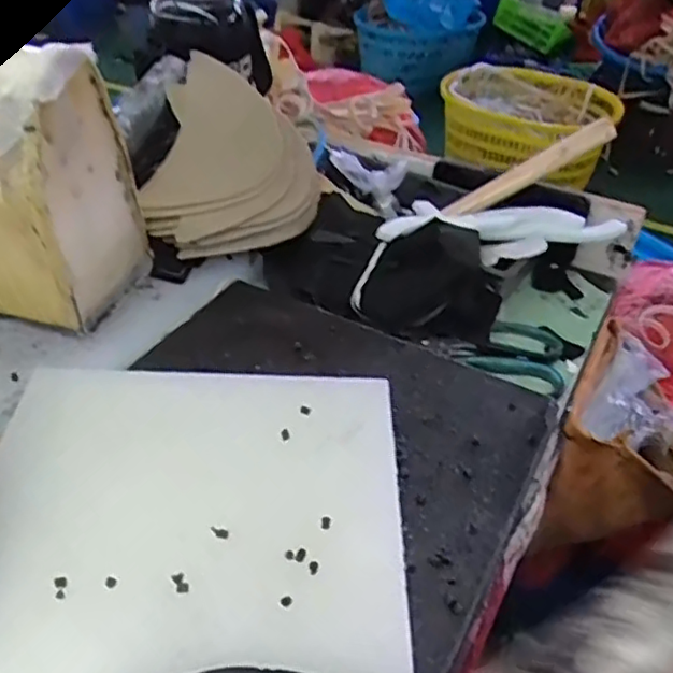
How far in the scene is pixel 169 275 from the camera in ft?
2.042

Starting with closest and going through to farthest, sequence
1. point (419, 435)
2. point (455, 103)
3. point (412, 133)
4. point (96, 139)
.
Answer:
point (419, 435) < point (96, 139) < point (412, 133) < point (455, 103)

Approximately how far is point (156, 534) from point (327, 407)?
0.138m

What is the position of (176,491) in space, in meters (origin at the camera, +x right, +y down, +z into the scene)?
(-0.096, 0.093, 0.407)

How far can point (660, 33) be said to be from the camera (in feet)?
6.625

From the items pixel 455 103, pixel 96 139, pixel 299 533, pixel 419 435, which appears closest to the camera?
pixel 299 533

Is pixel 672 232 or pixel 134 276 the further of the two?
pixel 672 232

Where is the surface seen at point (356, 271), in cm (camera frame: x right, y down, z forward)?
(1.8, -5.9, 61.6)

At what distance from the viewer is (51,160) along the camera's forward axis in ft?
1.565

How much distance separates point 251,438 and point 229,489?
0.041 meters

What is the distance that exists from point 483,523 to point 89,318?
1.134 ft

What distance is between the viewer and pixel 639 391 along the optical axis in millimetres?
622

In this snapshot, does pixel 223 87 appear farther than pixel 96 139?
Yes

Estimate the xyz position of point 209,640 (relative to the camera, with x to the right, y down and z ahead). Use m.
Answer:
(-0.063, 0.151, 0.337)

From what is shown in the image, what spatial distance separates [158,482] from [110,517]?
0.114 feet

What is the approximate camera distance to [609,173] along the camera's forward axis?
2.594 m

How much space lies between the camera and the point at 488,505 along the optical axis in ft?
1.430

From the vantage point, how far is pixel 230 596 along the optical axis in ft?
1.168

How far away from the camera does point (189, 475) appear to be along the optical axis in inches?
16.38

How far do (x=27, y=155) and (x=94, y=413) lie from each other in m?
0.179

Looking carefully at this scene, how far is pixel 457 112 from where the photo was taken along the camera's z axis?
7.703 feet

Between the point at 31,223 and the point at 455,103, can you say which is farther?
the point at 455,103

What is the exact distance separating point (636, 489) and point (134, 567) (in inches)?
17.30
